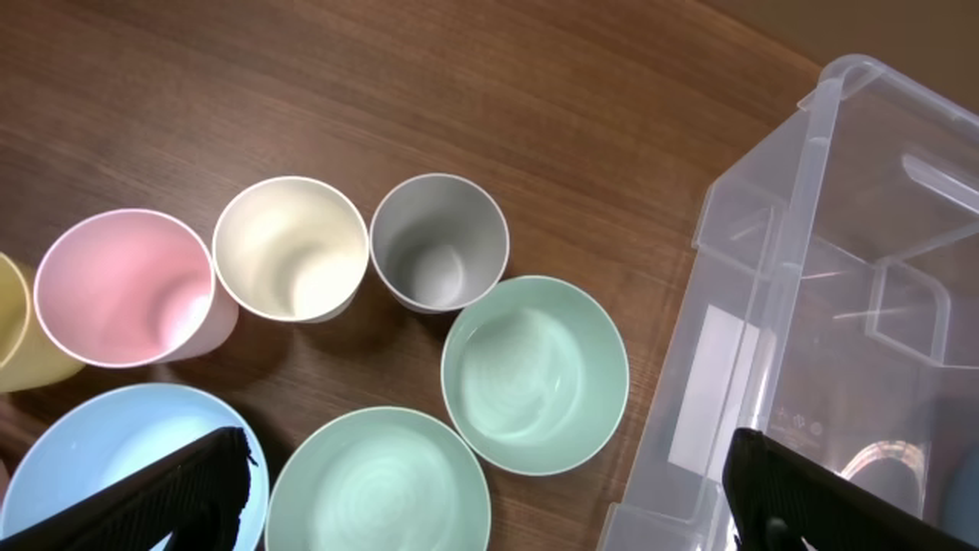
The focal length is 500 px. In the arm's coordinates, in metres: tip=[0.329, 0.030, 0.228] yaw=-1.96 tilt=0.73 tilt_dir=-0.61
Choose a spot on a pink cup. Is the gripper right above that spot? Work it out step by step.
Pink cup: at (138, 308)
Where the gripper would land: (418, 422)
Error right in the picture ~ -0.167 m
Error up in the picture ~ 0.063 m
Picture right, in the arm's axes = (cos(yaw), sin(yaw)) = (cos(-1.96), sin(-1.96)) = (-0.379, -0.925)
Picture up, in the arm's axes = (-sin(yaw), cos(yaw)) = (0.925, -0.379)
Move = error right * picture right + error up * picture up = -0.167 * (-0.379, -0.925) + 0.063 * (0.925, -0.379) = (0.122, 0.131) m
Goal = tip + move = (0.329, 0.030) + (0.122, 0.131) = (0.451, 0.161) m
Distance to move = sqrt(0.122**2 + 0.131**2) = 0.179 m
Lined up (within 0.02 m)? 0.179 >= 0.02, so no
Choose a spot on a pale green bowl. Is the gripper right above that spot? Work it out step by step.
Pale green bowl: at (536, 361)
Where the gripper would land: (418, 422)
Error right in the picture ~ 0.083 m
Error up in the picture ~ 0.040 m
Picture right, in the arm's axes = (cos(yaw), sin(yaw)) = (cos(-1.96), sin(-1.96)) = (-0.379, -0.925)
Picture up, in the arm's axes = (-sin(yaw), cos(yaw)) = (0.925, -0.379)
Move = error right * picture right + error up * picture up = 0.083 * (-0.379, -0.925) + 0.040 * (0.925, -0.379) = (0.006, -0.092) m
Goal = tip + move = (0.329, 0.030) + (0.006, -0.092) = (0.335, -0.062) m
Distance to move = sqrt(0.006**2 + (-0.092)**2) = 0.092 m
Lined up (within 0.02 m)? 0.092 >= 0.02, so no
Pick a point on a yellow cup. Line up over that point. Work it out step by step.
Yellow cup: at (35, 365)
Where the gripper would land: (418, 422)
Error right in the picture ~ -0.186 m
Error up in the picture ~ 0.026 m
Picture right, in the arm's axes = (cos(yaw), sin(yaw)) = (cos(-1.96), sin(-1.96)) = (-0.379, -0.925)
Picture up, in the arm's axes = (-sin(yaw), cos(yaw)) = (0.925, -0.379)
Move = error right * picture right + error up * picture up = -0.186 * (-0.379, -0.925) + 0.026 * (0.925, -0.379) = (0.095, 0.162) m
Goal = tip + move = (0.329, 0.030) + (0.095, 0.162) = (0.424, 0.192) m
Distance to move = sqrt(0.095**2 + 0.162**2) = 0.188 m
Lined up to begin with (within 0.02 m)? 0.188 >= 0.02, so no
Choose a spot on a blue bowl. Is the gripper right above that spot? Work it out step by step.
Blue bowl: at (144, 420)
Where the gripper would land: (418, 422)
Error right in the picture ~ -0.157 m
Error up in the picture ~ 0.000 m
Picture right, in the arm's axes = (cos(yaw), sin(yaw)) = (cos(-1.96), sin(-1.96)) = (-0.379, -0.925)
Picture up, in the arm's axes = (-sin(yaw), cos(yaw)) = (0.925, -0.379)
Move = error right * picture right + error up * picture up = -0.157 * (-0.379, -0.925) + 0.000 * (0.925, -0.379) = (0.060, 0.145) m
Goal = tip + move = (0.329, 0.030) + (0.060, 0.145) = (0.389, 0.175) m
Distance to move = sqrt(0.060**2 + 0.145**2) = 0.157 m
Lined up (within 0.02 m)? 0.157 >= 0.02, so no
